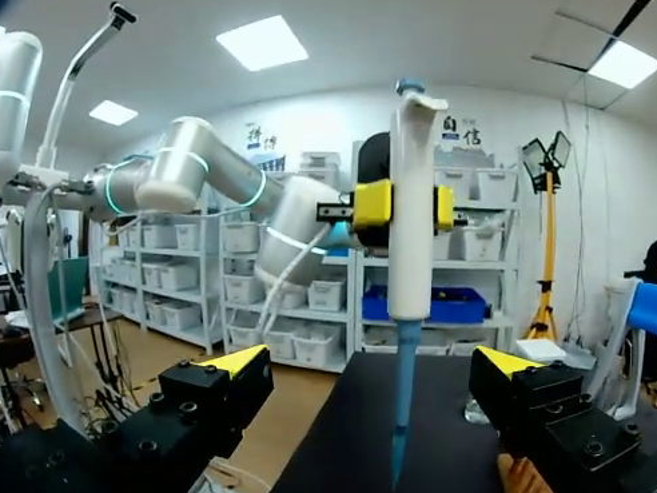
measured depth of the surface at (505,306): 1.955 m
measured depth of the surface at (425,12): 1.349 m
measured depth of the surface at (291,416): 1.528 m
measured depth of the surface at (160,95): 2.489 m
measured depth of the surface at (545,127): 1.924 m
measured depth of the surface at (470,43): 1.567 m
